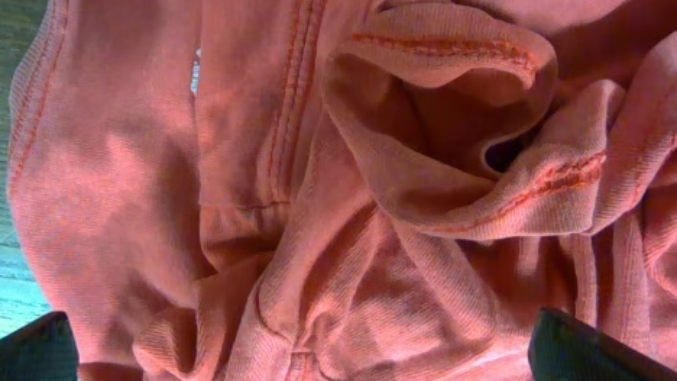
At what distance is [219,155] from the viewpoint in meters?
0.128

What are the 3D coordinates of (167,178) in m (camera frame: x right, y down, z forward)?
(-0.049, -0.003, 0.132)

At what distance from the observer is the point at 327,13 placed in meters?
0.119

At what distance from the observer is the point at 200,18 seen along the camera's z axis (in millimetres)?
121

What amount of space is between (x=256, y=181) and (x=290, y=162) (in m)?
0.011

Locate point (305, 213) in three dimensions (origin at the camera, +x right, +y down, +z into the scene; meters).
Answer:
(-0.009, 0.006, 0.121)

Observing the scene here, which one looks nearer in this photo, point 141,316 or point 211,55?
point 211,55

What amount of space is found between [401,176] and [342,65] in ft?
0.102

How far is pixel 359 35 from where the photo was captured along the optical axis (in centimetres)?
11.5

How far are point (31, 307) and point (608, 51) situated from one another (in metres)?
0.201

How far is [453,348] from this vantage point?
0.418 feet

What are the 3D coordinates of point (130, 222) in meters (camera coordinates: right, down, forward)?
(-0.061, 0.009, 0.134)

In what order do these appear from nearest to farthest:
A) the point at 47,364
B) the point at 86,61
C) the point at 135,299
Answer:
the point at 47,364 → the point at 86,61 → the point at 135,299

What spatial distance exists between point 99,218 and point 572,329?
0.399 ft

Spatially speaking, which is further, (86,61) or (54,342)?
(86,61)

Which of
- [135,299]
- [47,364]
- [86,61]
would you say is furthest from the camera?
[135,299]

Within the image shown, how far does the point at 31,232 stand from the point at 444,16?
0.129m

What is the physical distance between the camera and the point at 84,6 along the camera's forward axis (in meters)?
0.117

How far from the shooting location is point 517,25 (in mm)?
122

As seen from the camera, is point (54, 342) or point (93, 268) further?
point (93, 268)

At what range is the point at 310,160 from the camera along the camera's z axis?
123mm

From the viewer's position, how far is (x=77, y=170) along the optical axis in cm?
12.6

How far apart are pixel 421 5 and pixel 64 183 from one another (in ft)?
0.354
